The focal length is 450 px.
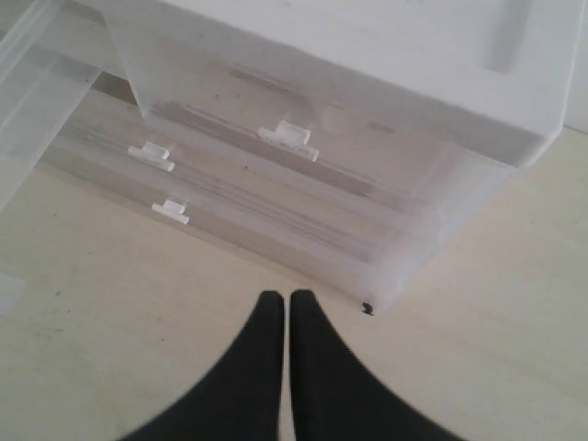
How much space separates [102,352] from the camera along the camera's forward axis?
1.074ft

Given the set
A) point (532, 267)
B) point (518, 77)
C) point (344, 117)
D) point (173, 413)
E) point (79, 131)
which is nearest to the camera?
point (173, 413)

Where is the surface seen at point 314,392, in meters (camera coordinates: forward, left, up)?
(0.072, -0.004, -0.031)

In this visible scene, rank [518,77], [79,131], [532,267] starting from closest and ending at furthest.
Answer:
[518,77], [79,131], [532,267]

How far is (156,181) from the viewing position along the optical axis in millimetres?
313

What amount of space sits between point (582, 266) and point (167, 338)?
0.335m

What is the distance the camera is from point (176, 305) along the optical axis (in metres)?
0.345

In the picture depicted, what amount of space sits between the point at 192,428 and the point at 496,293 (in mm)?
351

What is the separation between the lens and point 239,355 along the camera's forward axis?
8.4cm

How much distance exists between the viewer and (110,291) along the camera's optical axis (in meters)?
0.347

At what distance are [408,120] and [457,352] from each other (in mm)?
245

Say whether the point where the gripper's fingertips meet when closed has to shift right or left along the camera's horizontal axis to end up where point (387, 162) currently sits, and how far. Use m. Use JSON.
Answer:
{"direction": "right", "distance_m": 0.043}

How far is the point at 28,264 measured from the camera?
13.95 inches

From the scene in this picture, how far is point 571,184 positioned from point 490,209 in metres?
0.084

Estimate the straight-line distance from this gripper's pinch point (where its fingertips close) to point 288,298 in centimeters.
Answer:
1.3

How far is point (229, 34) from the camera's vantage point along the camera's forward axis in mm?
160

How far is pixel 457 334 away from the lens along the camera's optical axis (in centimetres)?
34.5

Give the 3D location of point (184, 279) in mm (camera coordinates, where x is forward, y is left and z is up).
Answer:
(354, 84, -63)

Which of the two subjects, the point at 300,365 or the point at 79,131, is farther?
the point at 79,131

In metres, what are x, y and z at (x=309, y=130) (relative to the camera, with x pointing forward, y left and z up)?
(0.200, -0.008, 0.030)

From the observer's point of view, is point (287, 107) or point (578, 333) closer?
point (287, 107)

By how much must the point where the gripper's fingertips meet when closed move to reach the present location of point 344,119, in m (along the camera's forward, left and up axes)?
(0.063, -0.022, 0.064)

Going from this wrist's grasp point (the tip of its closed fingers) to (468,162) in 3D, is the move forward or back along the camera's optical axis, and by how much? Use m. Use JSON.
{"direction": "forward", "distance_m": 0.052}

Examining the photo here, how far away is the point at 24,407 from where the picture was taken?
0.309 m

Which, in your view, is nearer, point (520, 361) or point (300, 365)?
point (300, 365)

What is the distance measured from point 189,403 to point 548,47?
0.158 meters

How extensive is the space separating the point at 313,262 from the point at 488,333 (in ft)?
0.480
